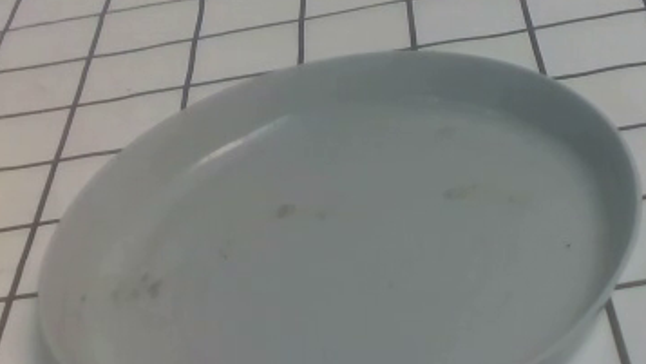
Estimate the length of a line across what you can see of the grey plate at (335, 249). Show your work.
Actual size ~ 18.7 cm
Edge pixels: (40, 325), (639, 196)
Size in the image = sqrt((639 - 40)**2 + (325 - 196)**2) = 613 px
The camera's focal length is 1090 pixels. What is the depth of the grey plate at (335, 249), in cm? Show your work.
Depth = focal length * actual size / size in the image = 1090 * 18.7 / 613 = 33.3 cm
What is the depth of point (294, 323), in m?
0.338
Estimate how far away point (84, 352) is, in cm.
33.5
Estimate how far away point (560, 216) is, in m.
0.355
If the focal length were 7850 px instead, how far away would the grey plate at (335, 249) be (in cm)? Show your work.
Depth = focal length * actual size / size in the image = 7850 * 18.7 / 613 = 239.5 cm
